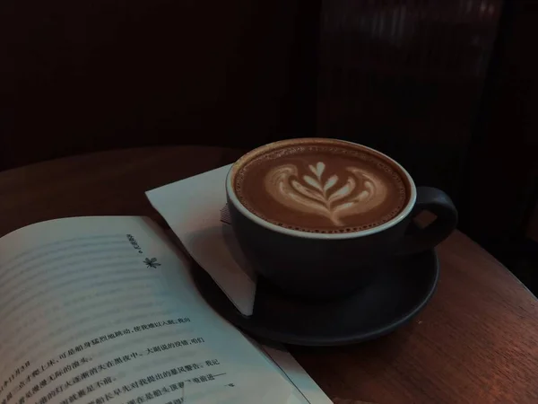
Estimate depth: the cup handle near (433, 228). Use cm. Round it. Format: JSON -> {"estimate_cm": 53}
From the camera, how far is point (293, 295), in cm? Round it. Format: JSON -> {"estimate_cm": 52}
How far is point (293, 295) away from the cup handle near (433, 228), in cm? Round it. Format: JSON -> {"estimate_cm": 9}
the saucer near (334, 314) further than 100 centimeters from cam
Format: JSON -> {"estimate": false}
